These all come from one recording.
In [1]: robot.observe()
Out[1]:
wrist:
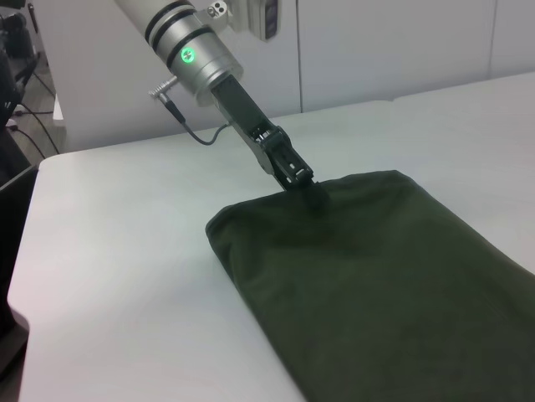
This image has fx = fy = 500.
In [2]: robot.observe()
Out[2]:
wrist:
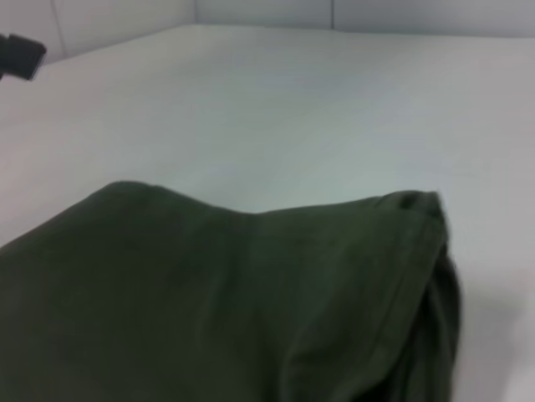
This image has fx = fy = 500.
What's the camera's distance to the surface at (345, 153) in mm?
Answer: 510 millimeters.
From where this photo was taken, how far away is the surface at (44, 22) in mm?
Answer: Looks like 933 millimeters.
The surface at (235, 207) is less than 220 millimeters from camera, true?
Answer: No.
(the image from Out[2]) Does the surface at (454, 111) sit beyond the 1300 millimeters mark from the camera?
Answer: No.
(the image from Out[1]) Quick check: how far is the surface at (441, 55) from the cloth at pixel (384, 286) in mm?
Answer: Straight line: 621 millimeters.
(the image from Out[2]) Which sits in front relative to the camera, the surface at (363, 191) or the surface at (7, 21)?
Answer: The surface at (363, 191) sits closer.
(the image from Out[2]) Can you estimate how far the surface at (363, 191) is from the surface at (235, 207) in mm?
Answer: They're about 110 millimeters apart.
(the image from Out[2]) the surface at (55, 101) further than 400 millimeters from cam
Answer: Yes.
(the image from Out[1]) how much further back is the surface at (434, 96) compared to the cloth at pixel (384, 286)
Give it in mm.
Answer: About 463 millimeters further away.
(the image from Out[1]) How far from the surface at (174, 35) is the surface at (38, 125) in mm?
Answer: Somewhere around 1499 millimeters.
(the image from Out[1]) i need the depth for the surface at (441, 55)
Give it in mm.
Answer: Its depth is about 913 millimeters.
